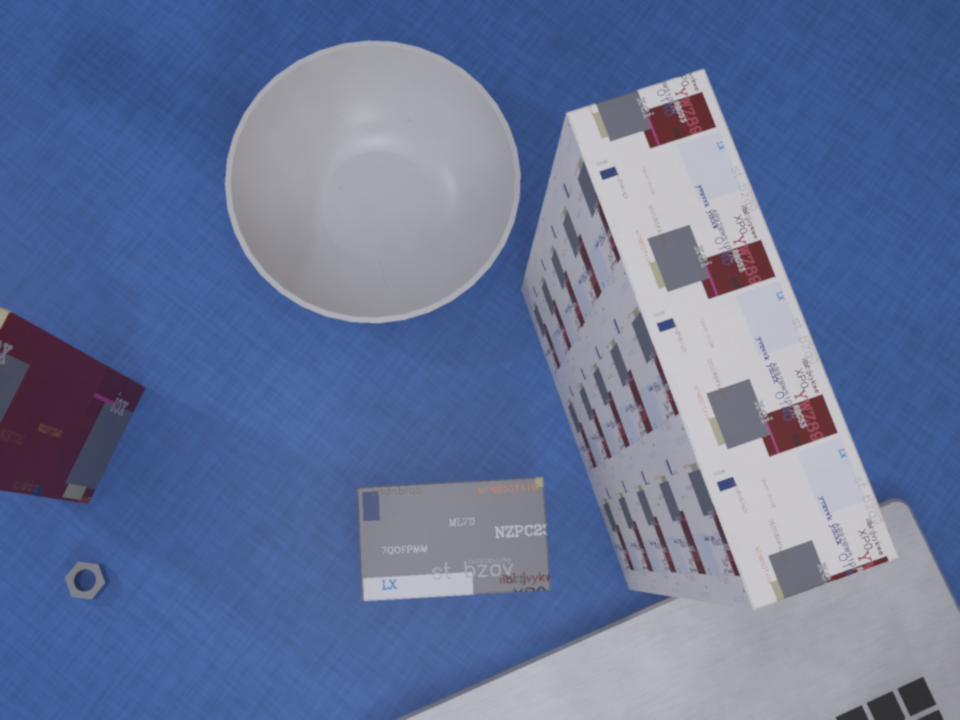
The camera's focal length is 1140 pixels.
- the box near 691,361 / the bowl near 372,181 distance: 335 mm.
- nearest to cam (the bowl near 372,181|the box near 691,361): The box.
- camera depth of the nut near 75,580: 633 mm.
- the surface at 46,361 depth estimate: 510 mm.
